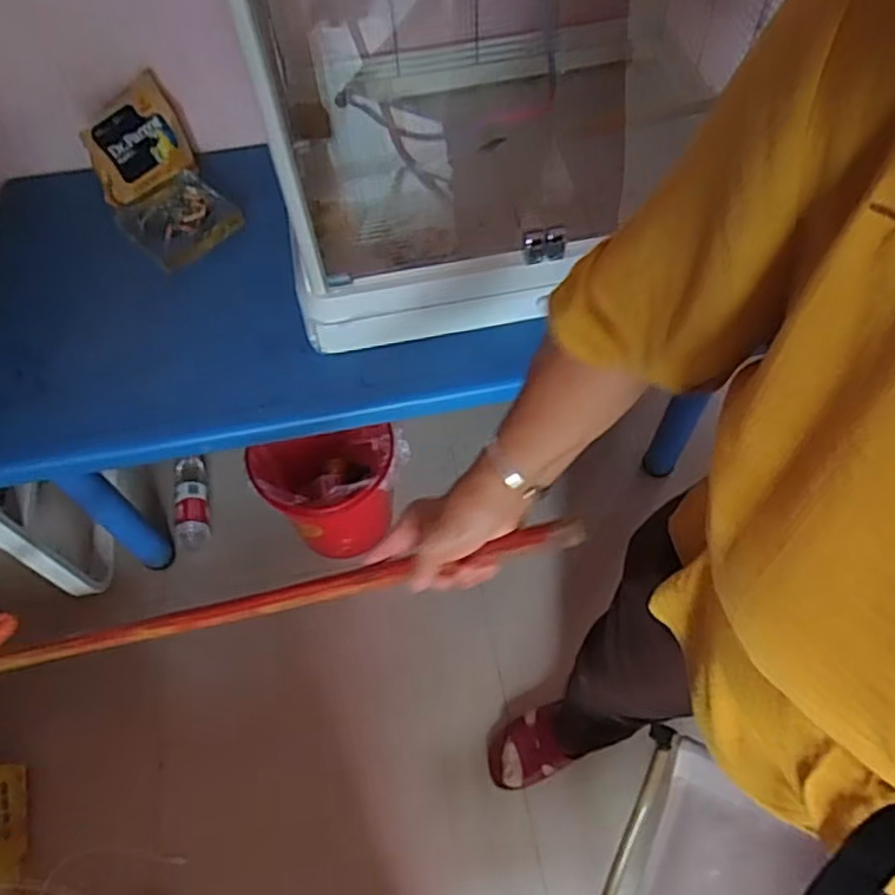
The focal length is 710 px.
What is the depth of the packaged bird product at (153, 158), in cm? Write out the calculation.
Opposite edges: (111, 103), (203, 256)
Physical size ≈ 28.0 cm
Apparent size = √((203 − 111)² + (256 − 103)²) = 179 px
Distance = focal length × physical size / apparent size = 710 × 28.0 / 179 = 111.1 cm
